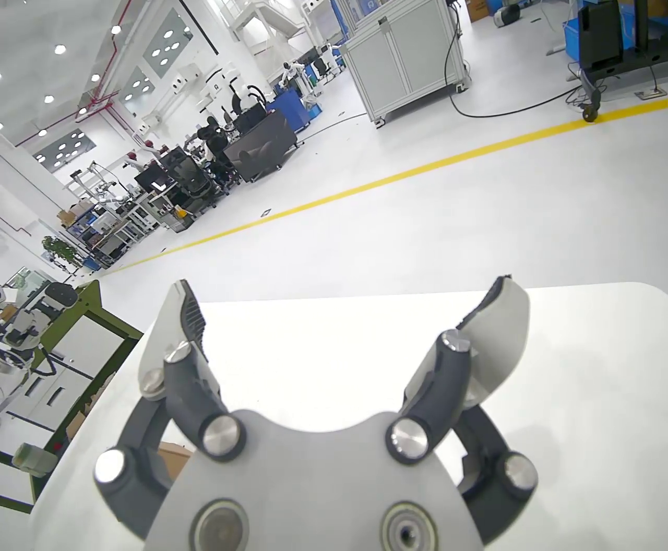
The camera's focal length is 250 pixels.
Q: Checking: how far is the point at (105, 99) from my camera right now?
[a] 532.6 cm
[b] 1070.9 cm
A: [a]
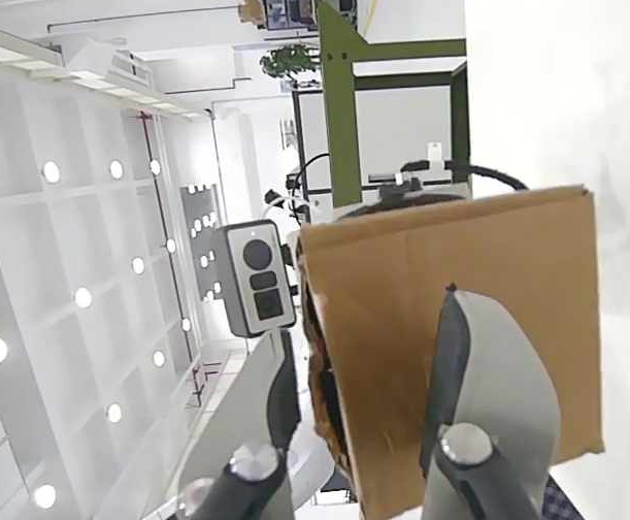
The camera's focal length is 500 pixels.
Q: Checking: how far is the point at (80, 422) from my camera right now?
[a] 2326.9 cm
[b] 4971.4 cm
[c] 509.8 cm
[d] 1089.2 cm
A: [c]
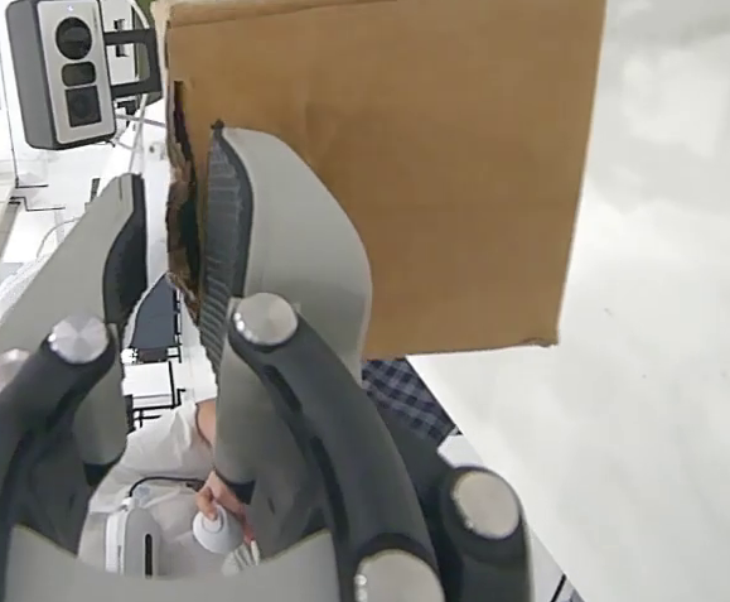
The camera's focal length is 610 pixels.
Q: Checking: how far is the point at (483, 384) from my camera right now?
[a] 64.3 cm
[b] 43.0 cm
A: [b]
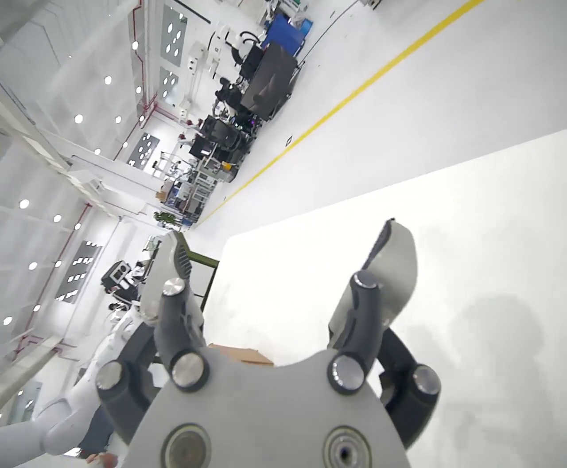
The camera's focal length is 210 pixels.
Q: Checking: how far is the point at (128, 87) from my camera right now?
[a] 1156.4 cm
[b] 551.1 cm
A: [b]
